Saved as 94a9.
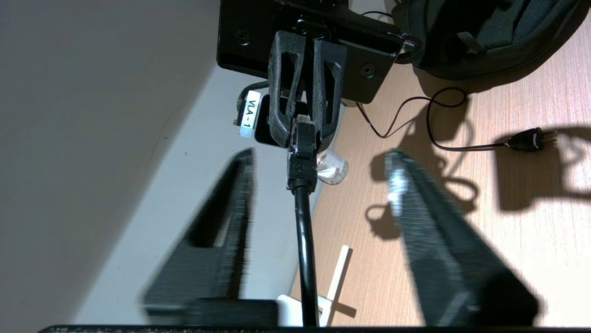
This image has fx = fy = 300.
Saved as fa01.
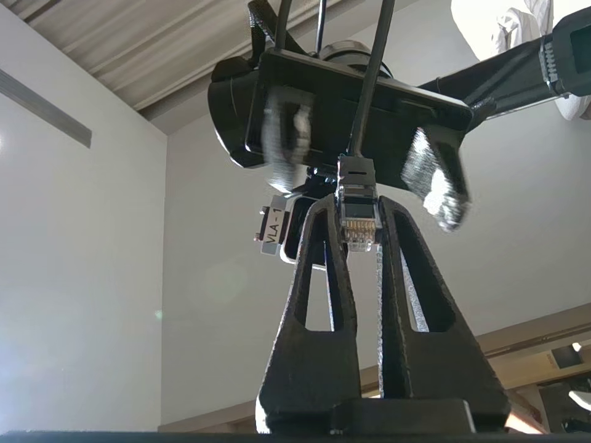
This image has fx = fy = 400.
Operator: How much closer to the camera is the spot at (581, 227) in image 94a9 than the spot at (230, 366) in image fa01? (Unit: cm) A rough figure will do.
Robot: 170 centimeters
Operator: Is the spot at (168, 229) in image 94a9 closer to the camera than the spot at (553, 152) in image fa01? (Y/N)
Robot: Y
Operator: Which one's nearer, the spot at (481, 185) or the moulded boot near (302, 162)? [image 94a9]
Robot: the moulded boot near (302, 162)
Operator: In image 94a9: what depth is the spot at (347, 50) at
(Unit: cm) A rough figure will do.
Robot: about 18 centimeters
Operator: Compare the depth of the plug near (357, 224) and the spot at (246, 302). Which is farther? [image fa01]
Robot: the spot at (246, 302)
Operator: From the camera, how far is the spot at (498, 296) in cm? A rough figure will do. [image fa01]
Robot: about 148 centimeters
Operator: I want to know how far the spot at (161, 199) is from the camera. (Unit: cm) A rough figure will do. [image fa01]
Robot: about 281 centimeters
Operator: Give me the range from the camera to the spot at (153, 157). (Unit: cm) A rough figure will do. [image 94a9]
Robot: about 54 centimeters
